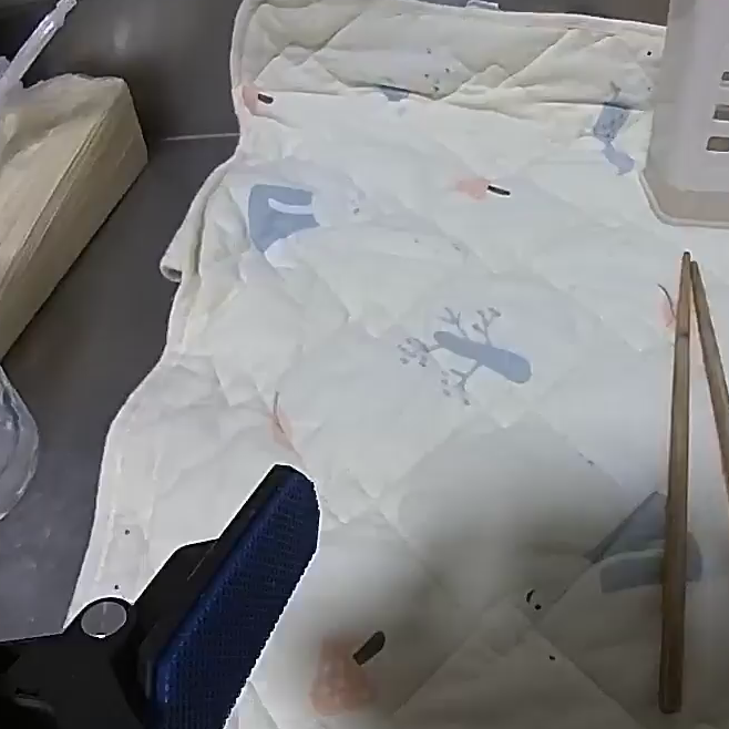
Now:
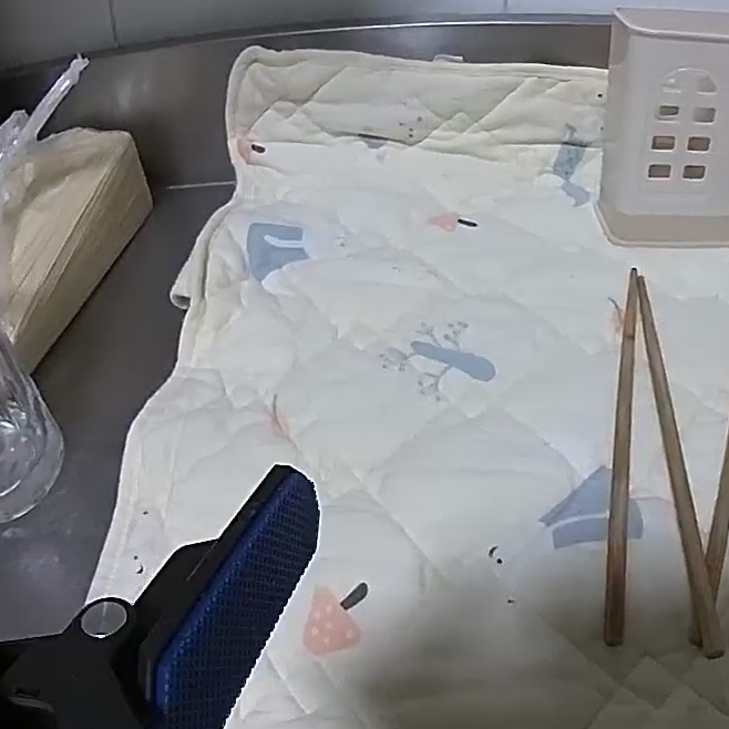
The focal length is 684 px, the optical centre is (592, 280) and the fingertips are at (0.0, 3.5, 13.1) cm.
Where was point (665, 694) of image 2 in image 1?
out of view
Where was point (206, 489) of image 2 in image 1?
[195, 504]
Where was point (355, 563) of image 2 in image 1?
[368, 604]
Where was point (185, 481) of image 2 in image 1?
[171, 495]
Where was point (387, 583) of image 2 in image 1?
[406, 630]
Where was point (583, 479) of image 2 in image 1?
[633, 506]
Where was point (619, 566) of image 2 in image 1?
[676, 616]
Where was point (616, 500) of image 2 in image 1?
[672, 534]
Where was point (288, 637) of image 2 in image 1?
[293, 693]
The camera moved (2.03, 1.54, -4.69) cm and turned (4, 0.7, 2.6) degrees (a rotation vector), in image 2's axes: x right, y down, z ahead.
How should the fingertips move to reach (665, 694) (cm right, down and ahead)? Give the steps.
Same point in image 1: out of view, so can't triangulate
Estimated depth ≈ 20.6 cm
Right of the camera ≈ 2.6 cm
Down from the camera ≈ 14.4 cm
Offset = (right, down, depth) - fingertips = (2.6, 14.4, 20.6) - (0.0, 3.5, 13.1) = (2.6, 10.9, 7.5) cm
If I closed now, would that point be between the fingertips? no
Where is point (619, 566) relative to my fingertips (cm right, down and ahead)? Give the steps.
Same point in image 1: (676, 616)
Lens distortion: too large to triangulate
Estimated depth ≈ 25.0 cm
Right of the camera ≈ 1.1 cm
Down from the camera ≈ 11.2 cm
Offset = (right, down, depth) - fingertips = (1.1, 11.2, 25.0) - (0.0, 3.5, 13.1) = (1.1, 7.7, 11.9) cm
If I closed now, would that point be between the fingertips? no
